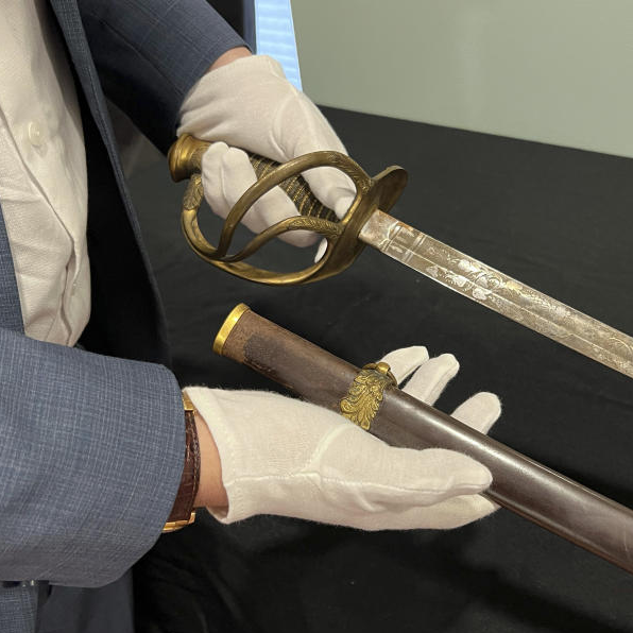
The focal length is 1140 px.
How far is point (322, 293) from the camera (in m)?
1.034
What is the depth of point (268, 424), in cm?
60.8
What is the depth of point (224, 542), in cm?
81.2
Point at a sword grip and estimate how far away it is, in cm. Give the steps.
Pixel: (302, 201)
Edge pixels: (183, 207), (387, 209)
Size in the image = sqrt((387 - 183)^2 + (209 - 207)^2) = 204 px
Physical size: about 14.4 cm
Distance from the camera = focal length * physical size / size in the image = 1140 * 14.4 / 204 = 80.5 cm
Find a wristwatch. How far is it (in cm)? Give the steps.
Pixel: (187, 475)
Edge pixels: (180, 528), (184, 392)
Size in the image = sqrt((184 - 180)^2 + (528 - 392)^2) = 136 px
Physical size: about 6.9 cm
Distance from the camera = focal length * physical size / size in the image = 1140 * 6.9 / 136 = 57.8 cm
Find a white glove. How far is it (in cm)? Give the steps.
Pixel: (344, 458)
Edge pixels: (217, 447), (489, 471)
Size in the image = sqrt((489 - 217)^2 + (471 - 447)^2) = 273 px
Physical size: about 14.6 cm
Distance from the camera = focal length * physical size / size in the image = 1140 * 14.6 / 273 = 61.0 cm
